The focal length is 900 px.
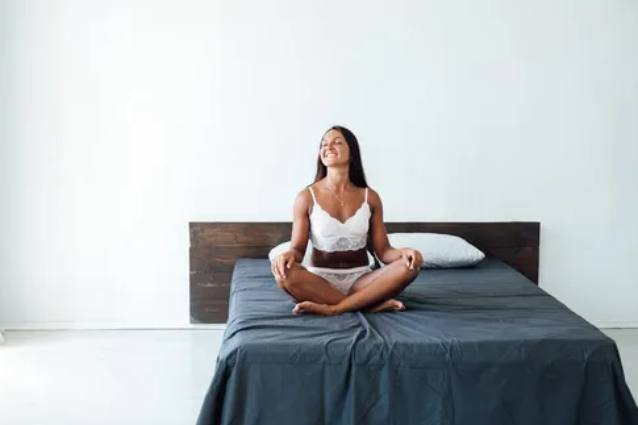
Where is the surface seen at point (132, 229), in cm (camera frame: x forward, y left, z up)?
(493, 102, -9)

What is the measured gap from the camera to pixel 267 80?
4886 millimetres

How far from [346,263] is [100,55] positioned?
196cm

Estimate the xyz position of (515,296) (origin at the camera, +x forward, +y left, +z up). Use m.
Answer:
(3.98, -0.86, -0.37)

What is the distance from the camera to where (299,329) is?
10.9 ft

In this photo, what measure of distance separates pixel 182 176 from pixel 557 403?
251 cm

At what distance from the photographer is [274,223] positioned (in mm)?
4940

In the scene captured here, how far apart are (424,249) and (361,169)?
0.94m

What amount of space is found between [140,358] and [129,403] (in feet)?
2.27

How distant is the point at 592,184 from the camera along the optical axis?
5.03m

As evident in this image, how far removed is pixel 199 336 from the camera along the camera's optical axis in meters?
4.85

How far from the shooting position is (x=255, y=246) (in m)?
4.93

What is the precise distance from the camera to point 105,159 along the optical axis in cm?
487

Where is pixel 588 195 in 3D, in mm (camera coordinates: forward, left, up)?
(5039, -1490, 94)

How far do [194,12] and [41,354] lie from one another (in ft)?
6.37

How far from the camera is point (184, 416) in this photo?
11.6 ft

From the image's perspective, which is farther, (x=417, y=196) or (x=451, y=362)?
(x=417, y=196)

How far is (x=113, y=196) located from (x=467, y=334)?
238 cm

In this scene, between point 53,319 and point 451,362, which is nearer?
point 451,362

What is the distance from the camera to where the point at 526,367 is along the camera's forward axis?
3148mm

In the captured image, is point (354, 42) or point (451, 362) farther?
point (354, 42)
